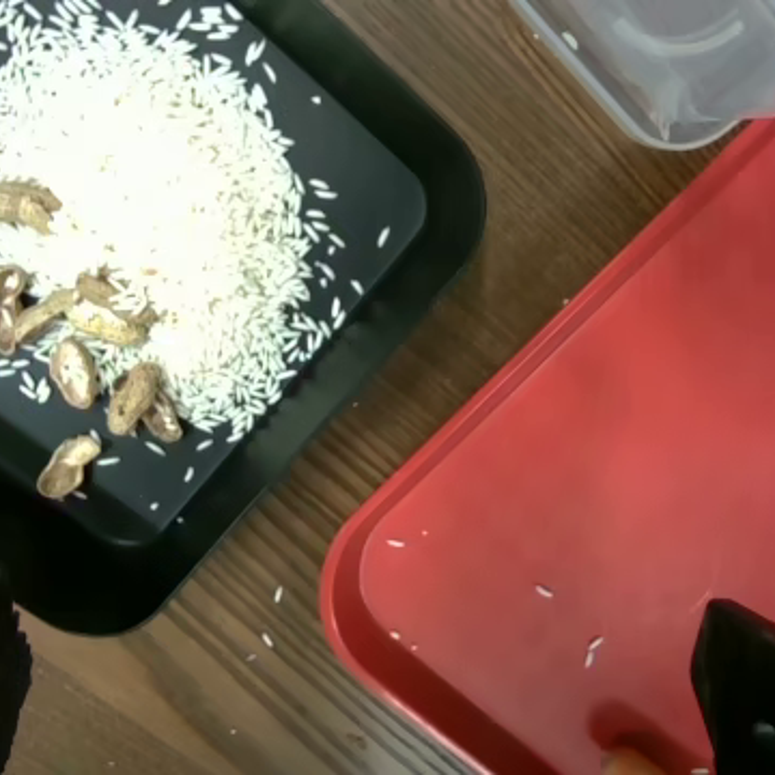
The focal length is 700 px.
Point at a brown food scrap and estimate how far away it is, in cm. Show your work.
Pixel: (61, 481)
Edge pixels: (49, 497), (87, 436)
Size in pixels = sqrt((87 - 49)**2 + (497 - 436)**2) = 72 px
Actual size ~ 2.5 cm
Depth = focal length * actual size / size in pixels = 700 * 2.5 / 72 = 24.3 cm
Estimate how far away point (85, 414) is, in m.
0.235
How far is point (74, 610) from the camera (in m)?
0.222
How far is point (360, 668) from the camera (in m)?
0.253
